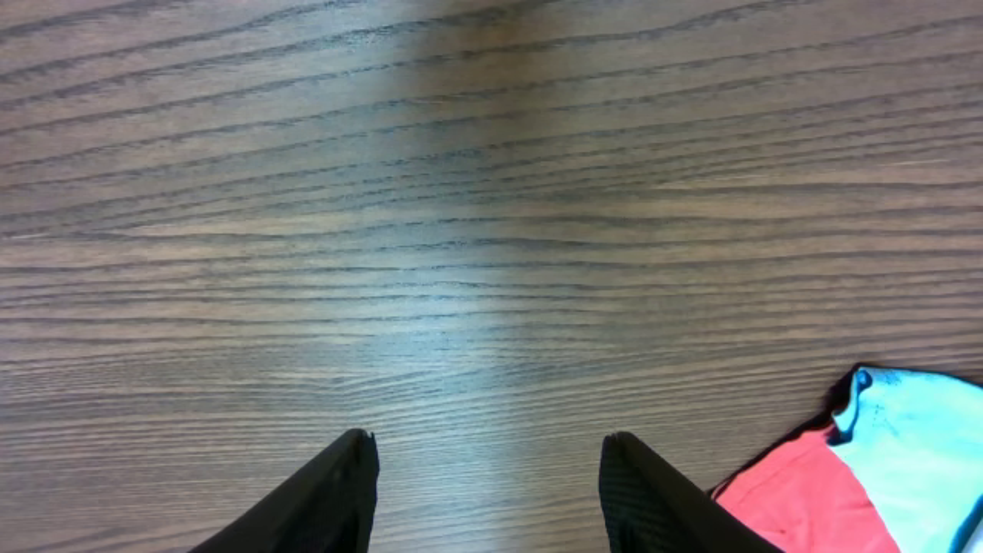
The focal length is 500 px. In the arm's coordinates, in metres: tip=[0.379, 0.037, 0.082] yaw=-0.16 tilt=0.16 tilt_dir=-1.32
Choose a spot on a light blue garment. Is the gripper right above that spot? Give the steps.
Light blue garment: pixel (910, 423)
Spot straight below the gripper: (472, 236)
Gap right in the image ≈ 0.185 m
Gap up in the image ≈ -0.085 m
Image right, in the arm's axes = (cos(yaw), sin(yaw)) = (cos(-0.16), sin(-0.16)) = (0.987, -0.159)
Image up, in the arm's axes = (-sin(yaw), cos(yaw)) = (0.159, 0.987)
Move = gap right · image right + gap up · image up = 0.185 · (0.987, -0.159) + (-0.085) · (0.159, 0.987) = (0.169, -0.113) m
New position = tip + move = (0.379, 0.037) + (0.169, -0.113) = (0.548, -0.076) m
Distance to move = √(0.169² + (-0.113)²) = 0.203 m
Lined up (within 0.02 m)? 0.203 ≥ 0.02, so no
